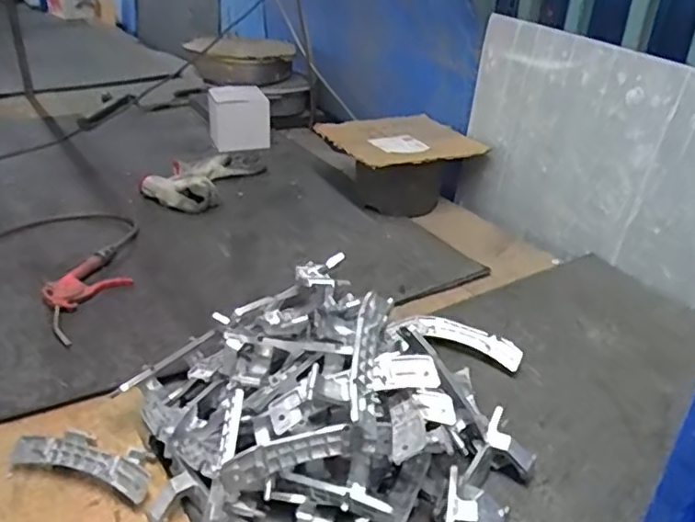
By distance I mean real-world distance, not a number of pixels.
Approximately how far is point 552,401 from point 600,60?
0.559 m

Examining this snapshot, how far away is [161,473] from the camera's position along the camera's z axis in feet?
2.157

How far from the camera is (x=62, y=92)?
2.047 m

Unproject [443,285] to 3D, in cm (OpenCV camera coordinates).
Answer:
(15.5, 3.9, 98.7)

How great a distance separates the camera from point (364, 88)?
1527 mm

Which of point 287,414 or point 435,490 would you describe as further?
point 435,490

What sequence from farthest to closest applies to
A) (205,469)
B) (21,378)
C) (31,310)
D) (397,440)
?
(31,310) → (21,378) → (205,469) → (397,440)

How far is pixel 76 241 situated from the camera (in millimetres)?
1059

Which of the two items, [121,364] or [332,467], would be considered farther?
[121,364]

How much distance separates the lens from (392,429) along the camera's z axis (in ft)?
1.769

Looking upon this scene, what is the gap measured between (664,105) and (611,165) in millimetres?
125

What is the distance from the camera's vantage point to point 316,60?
1515 mm

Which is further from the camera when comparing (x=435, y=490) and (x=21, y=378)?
(x=21, y=378)

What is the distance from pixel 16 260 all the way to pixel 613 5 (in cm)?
108.0

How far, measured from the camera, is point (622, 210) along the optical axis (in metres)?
1.019

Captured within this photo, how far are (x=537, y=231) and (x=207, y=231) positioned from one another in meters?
0.620

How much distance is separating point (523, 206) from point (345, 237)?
0.350 metres

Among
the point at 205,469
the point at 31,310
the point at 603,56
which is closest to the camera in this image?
the point at 205,469

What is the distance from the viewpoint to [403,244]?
1.116m

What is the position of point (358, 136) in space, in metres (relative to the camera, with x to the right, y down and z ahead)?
(0.021, -0.250, 1.225)

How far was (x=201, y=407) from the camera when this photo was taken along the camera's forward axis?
2.106 feet

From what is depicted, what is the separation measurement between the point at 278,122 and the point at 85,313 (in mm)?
861

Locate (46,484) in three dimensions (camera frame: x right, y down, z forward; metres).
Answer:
(-0.312, 0.232, 0.632)
